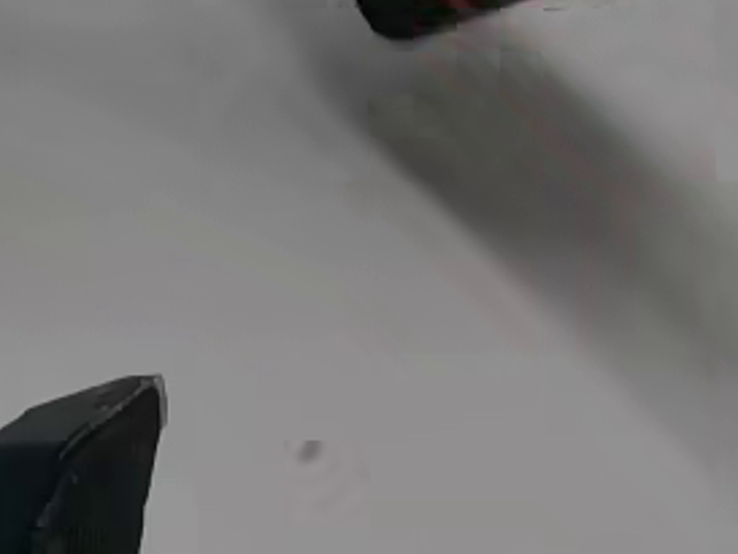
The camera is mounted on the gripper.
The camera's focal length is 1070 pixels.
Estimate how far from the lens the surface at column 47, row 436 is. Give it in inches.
3.1 in.
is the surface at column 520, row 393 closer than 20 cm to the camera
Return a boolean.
False
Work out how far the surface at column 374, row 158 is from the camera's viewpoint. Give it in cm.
31.4 cm.
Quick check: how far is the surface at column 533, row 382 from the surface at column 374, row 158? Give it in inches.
3.4 in.
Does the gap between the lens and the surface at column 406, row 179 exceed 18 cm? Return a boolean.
True
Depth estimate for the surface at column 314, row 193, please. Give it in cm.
30.5 cm.
